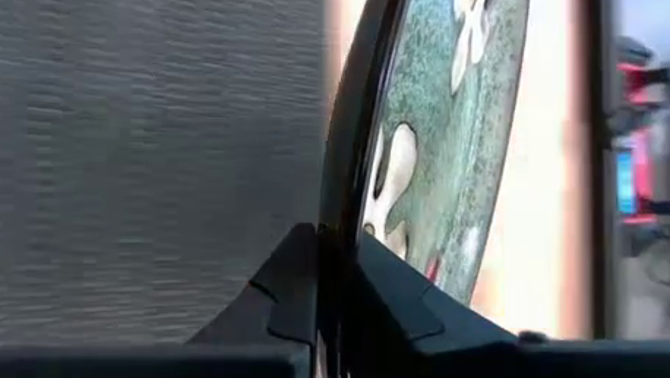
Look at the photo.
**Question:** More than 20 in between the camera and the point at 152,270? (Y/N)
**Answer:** N.

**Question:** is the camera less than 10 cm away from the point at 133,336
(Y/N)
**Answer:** N.

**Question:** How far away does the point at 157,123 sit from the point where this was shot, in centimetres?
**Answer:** 21.7 cm.

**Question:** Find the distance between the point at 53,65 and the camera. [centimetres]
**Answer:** 19.2 cm.

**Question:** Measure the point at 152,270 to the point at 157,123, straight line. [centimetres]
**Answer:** 6.8 cm.

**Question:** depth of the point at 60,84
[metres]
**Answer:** 0.194 m.

